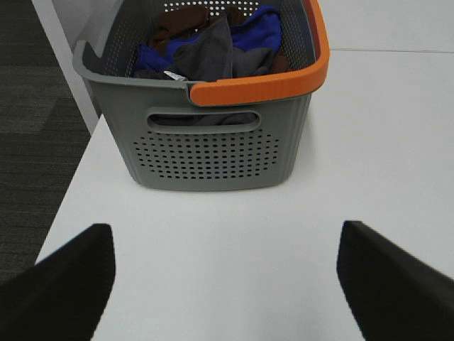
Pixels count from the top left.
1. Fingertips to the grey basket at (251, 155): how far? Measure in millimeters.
That's about 304 mm.
